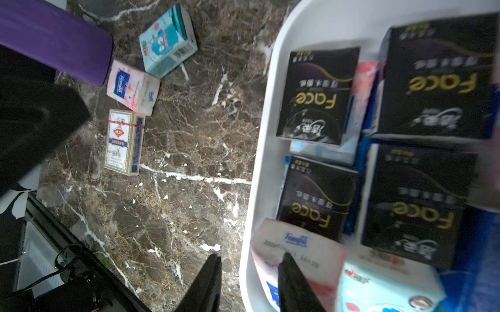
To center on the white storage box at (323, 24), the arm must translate right.
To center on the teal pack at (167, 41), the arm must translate left.
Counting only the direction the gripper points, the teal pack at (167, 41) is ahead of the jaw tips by nineteen centimetres.
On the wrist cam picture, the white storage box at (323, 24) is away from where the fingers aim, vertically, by eleven centimetres up.
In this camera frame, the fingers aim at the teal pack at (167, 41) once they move up.
